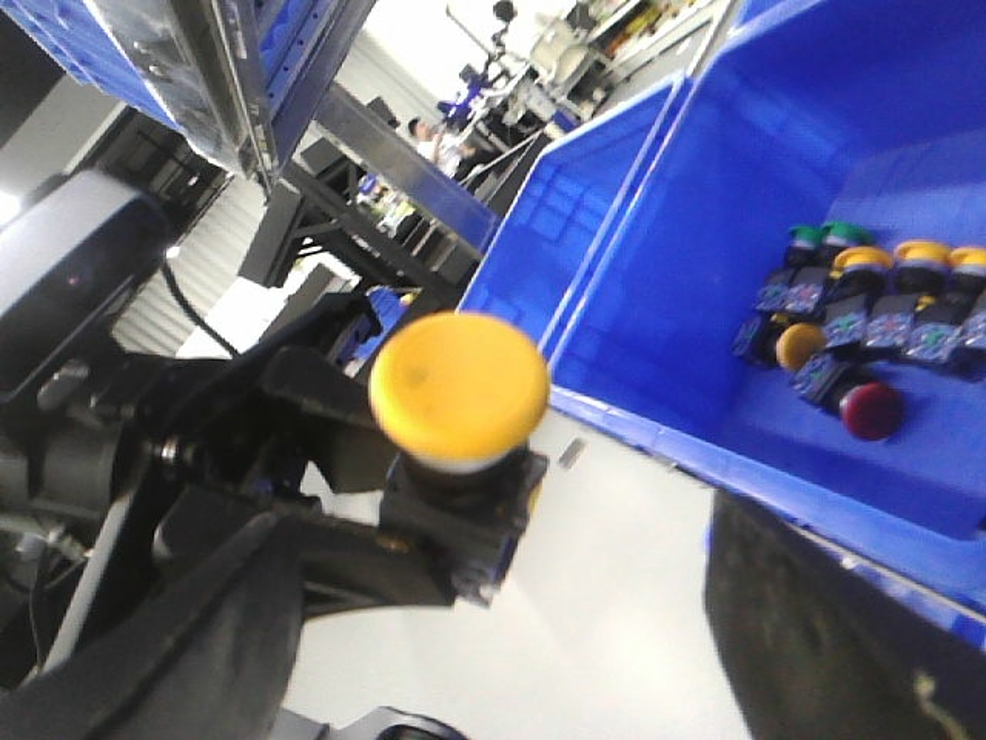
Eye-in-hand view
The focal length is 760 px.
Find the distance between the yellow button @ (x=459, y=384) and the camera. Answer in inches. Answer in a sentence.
The yellow button @ (x=459, y=384) has a depth from the camera of 6.2 in.
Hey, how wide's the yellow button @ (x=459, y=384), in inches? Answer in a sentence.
Width-wise, the yellow button @ (x=459, y=384) comes in at 1.5 in.
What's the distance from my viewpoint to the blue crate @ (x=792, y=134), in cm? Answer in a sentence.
The blue crate @ (x=792, y=134) appears at a camera distance of 64.3 cm.
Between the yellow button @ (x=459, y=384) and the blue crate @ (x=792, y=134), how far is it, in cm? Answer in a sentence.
The distance from the blue crate @ (x=792, y=134) to the yellow button @ (x=459, y=384) is 58.3 cm.
